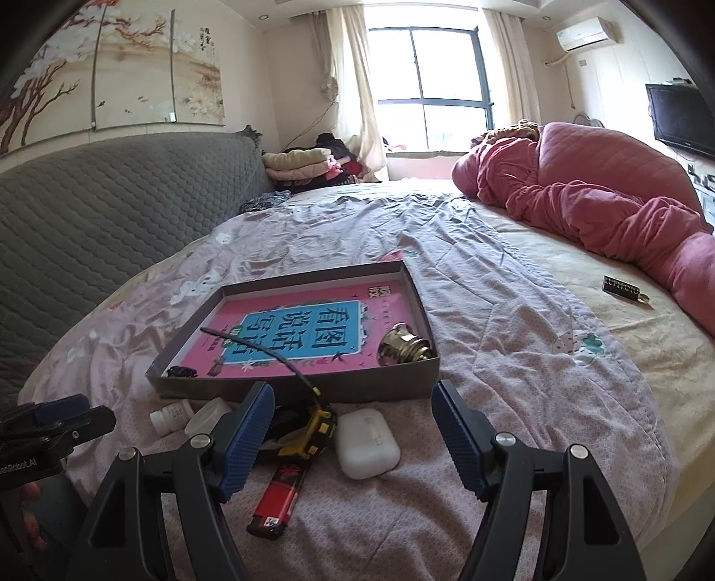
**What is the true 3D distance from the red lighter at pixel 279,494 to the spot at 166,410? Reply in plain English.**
Measured in 3D, the distance from the red lighter at pixel 279,494 to the spot at 166,410 is 14.9 centimeters.

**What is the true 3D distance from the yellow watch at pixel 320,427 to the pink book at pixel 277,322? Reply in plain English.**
Measured in 3D, the distance from the yellow watch at pixel 320,427 to the pink book at pixel 277,322 is 19.9 centimeters.

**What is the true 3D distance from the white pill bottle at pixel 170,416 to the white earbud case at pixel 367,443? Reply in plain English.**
Measured in 3D, the distance from the white pill bottle at pixel 170,416 to the white earbud case at pixel 367,443 is 19.0 centimeters.

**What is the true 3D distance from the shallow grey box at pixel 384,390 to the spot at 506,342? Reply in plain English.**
Measured in 3D, the distance from the shallow grey box at pixel 384,390 to the spot at 506,342 is 15.3 centimeters.

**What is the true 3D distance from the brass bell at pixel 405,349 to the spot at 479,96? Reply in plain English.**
Measured in 3D, the distance from the brass bell at pixel 405,349 to the spot at 479,96 is 394.5 centimeters.

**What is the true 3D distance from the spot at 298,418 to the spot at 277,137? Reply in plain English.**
Measured in 3D, the distance from the spot at 298,418 to the spot at 277,137 is 308.7 centimeters.

